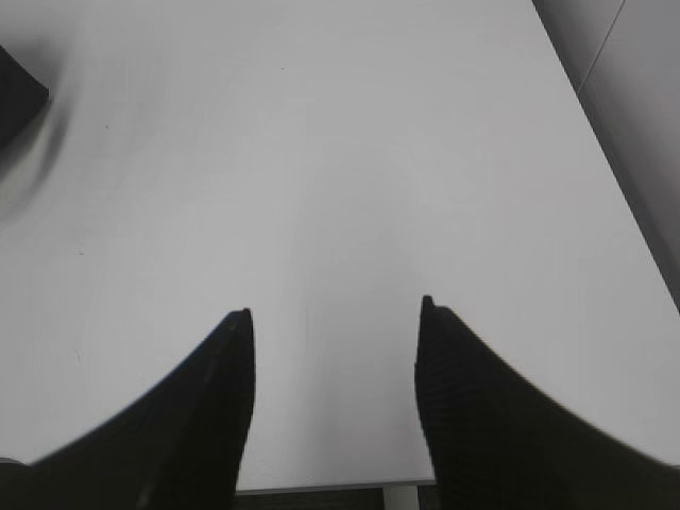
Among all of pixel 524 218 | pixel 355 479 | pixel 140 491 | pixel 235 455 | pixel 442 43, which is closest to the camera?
pixel 140 491

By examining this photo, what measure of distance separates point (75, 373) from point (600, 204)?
40.3 centimetres

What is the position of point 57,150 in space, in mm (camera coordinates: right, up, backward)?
(-240, 72, -443)

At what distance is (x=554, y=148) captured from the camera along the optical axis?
0.46m

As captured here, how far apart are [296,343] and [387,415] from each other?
7.5 centimetres

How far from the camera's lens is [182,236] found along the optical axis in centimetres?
39.9

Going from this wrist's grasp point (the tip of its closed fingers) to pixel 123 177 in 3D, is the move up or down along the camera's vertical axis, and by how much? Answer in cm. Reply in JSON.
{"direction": "up", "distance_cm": 7.3}

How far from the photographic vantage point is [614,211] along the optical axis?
417 mm

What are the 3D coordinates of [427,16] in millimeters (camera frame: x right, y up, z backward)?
(93, 238, -571)

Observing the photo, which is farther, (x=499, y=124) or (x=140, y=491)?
(x=499, y=124)

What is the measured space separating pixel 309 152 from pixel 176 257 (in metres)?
0.14

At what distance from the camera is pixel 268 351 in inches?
13.73

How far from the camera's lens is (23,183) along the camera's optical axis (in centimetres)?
42.2

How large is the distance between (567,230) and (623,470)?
0.37m

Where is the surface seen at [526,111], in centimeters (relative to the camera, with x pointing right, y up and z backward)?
(17.0, 11.5, -48.5)

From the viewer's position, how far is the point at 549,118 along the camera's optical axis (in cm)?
47.9

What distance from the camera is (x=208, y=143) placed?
1.490 ft

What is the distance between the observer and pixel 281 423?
32.3 centimetres

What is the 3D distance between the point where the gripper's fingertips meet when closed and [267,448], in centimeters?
22.3

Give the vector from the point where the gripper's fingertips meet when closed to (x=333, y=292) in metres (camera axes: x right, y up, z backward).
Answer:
(-0.006, -0.016, -0.253)

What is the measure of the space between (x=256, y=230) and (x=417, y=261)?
12.6 centimetres

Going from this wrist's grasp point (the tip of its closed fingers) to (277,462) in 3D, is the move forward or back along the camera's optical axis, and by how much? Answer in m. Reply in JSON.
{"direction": "forward", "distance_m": 0.190}

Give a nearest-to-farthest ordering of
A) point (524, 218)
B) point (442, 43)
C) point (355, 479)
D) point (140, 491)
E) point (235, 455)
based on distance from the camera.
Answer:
1. point (140, 491)
2. point (235, 455)
3. point (355, 479)
4. point (524, 218)
5. point (442, 43)

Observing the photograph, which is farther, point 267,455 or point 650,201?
point 650,201

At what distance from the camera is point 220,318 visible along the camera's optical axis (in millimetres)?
362

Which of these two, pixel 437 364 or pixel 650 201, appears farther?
pixel 650 201

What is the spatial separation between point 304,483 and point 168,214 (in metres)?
0.22
